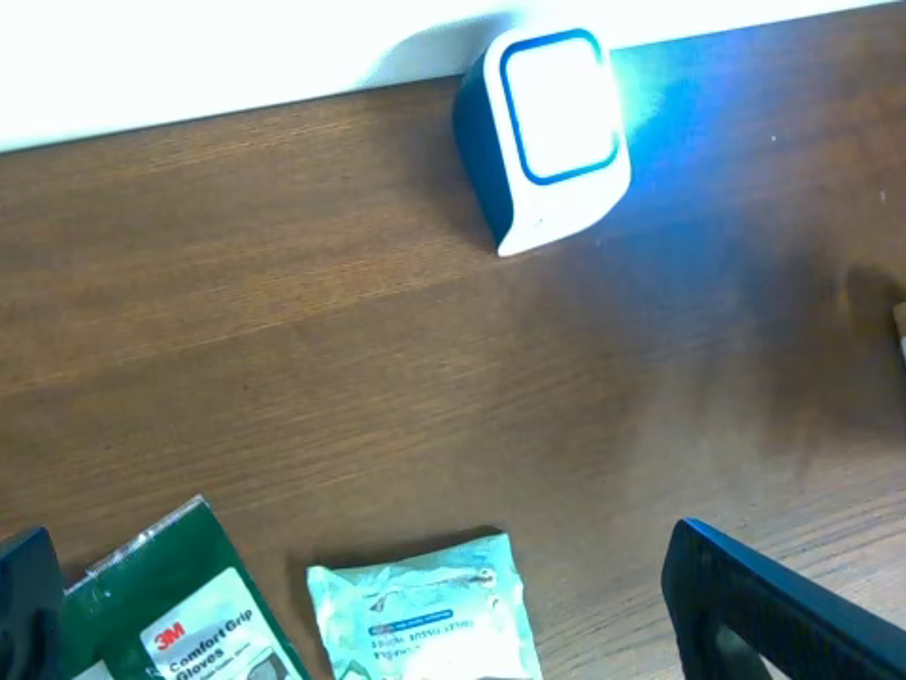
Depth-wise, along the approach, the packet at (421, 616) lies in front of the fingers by 0.167m.
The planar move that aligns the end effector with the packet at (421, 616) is 0.031m right and 0.215m down.
